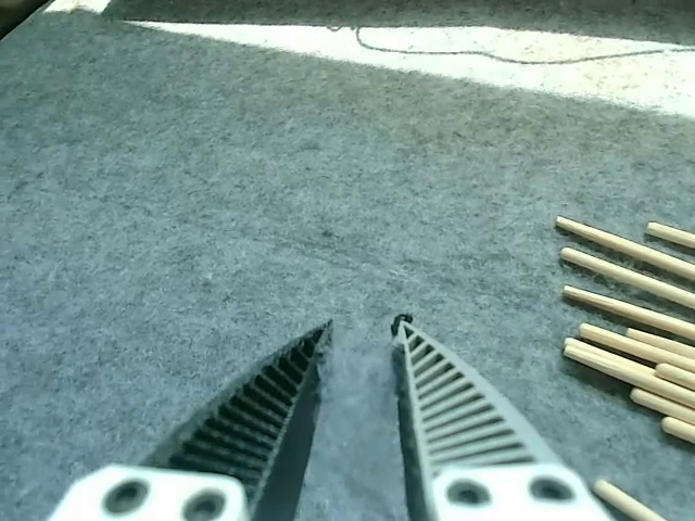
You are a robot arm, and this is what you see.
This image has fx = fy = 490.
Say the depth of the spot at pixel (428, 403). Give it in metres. 0.109 m or so.
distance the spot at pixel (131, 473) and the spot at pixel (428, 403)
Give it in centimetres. My estimate is 6.1 cm.
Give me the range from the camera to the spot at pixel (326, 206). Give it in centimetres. Looks like 25.7 cm.
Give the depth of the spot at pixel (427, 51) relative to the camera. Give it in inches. About 12.5 in.
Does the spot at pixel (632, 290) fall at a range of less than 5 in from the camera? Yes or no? No.
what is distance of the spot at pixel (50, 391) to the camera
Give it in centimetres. About 22.0 cm.
